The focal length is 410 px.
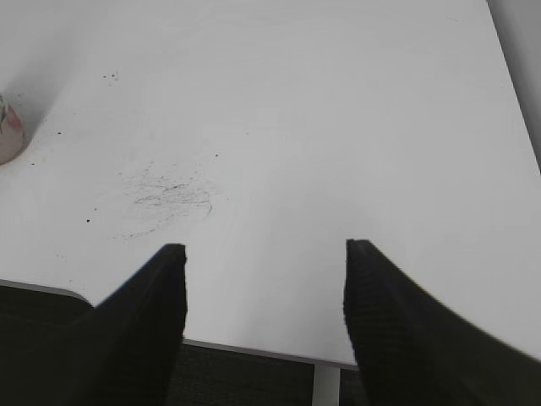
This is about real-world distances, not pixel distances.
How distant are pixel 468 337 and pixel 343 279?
0.30 meters

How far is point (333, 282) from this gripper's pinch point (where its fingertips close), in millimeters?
259

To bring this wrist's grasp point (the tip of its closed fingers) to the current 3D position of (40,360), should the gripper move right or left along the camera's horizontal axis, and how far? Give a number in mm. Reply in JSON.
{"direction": "left", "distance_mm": 36}

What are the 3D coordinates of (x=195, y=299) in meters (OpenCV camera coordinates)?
(-0.065, 0.095, 0.351)

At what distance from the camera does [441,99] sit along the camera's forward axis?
50.8cm

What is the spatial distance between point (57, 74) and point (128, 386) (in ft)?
1.65

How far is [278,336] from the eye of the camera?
33.8 centimetres

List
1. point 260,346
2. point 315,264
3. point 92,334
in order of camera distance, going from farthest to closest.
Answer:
1. point 315,264
2. point 260,346
3. point 92,334

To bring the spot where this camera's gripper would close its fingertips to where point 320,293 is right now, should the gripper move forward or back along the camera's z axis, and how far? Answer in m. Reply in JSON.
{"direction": "forward", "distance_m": 0.240}

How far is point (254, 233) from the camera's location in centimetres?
39.0

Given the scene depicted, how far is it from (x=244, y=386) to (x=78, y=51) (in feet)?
2.79

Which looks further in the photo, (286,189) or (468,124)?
(468,124)

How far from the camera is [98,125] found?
17.77 inches

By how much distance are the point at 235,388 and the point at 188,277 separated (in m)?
0.78

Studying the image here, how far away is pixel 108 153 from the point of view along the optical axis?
0.43m

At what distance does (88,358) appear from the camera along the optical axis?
0.07 metres

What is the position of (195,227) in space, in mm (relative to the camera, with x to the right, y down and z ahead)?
(-72, 37, 390)

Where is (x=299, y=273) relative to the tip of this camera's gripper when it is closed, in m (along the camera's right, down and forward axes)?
(0.025, 0.052, 0.249)

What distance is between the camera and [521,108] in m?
0.53

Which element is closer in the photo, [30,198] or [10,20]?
[30,198]

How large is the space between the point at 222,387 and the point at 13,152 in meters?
0.82

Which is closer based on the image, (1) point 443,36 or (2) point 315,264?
(2) point 315,264

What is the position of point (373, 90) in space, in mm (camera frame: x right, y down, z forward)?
(123, -119, 510)

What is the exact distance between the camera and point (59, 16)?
1.805 ft

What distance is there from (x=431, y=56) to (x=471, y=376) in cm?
56.3

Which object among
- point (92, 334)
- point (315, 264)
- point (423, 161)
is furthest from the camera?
point (423, 161)

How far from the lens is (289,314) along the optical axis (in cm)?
34.9
